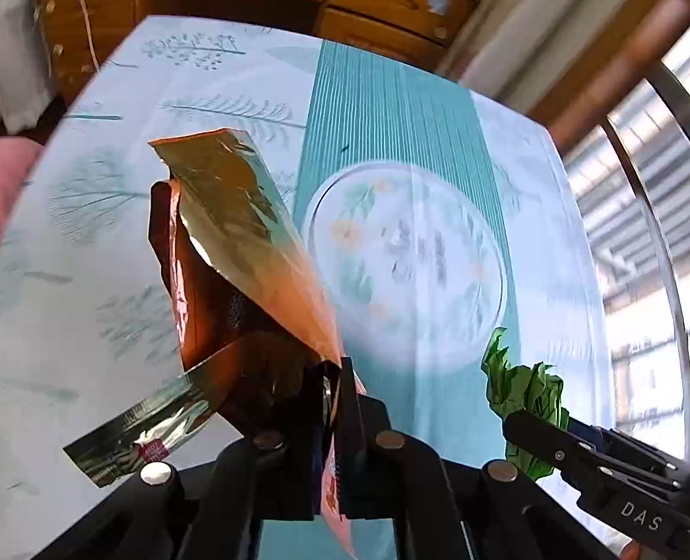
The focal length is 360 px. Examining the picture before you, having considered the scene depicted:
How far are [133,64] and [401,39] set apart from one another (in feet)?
2.249

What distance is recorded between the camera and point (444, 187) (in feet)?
1.161

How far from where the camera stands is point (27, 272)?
7.64 inches

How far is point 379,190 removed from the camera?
0.323 meters

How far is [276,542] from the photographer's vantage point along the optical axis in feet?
0.618

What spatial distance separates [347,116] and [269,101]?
0.082 meters

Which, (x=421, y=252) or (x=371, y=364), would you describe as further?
(x=421, y=252)

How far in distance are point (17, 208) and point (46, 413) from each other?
6.80 inches

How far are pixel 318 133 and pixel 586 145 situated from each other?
649 millimetres

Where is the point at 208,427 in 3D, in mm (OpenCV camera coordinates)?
(-85, 95, 205)

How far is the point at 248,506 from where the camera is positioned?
0.181 ft

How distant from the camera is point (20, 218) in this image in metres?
0.204

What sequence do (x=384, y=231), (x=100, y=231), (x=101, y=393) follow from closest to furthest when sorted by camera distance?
1. (x=101, y=393)
2. (x=100, y=231)
3. (x=384, y=231)

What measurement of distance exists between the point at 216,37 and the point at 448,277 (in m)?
0.386

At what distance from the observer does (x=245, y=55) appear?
34.7 cm

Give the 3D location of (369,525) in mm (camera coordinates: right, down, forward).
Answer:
(20, 171, 211)

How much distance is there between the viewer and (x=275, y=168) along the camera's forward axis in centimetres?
29.6

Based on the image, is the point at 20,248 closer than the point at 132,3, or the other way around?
the point at 20,248

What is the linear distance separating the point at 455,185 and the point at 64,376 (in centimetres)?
38.9

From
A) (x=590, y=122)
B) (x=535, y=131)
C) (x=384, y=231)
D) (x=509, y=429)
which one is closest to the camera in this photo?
(x=509, y=429)

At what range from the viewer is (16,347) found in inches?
6.82

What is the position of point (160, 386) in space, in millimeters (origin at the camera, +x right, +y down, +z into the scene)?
(-118, 69, 205)

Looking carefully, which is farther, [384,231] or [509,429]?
[384,231]
